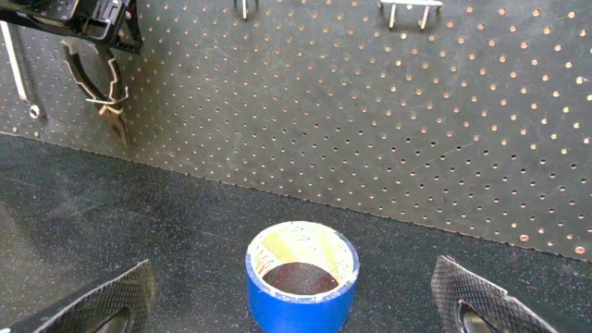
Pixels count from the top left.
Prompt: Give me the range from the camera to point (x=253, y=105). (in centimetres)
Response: It's 37.0 centimetres away.

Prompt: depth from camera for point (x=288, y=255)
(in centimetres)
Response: I'd say 29.9 centimetres.

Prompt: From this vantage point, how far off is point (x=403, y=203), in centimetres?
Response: I'd estimate 36.2 centimetres.

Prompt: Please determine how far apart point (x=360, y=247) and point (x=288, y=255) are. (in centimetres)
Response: About 8.4 centimetres apart.

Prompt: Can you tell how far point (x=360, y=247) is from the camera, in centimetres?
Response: About 33.0 centimetres from the camera.

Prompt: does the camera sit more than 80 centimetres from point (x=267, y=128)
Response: No

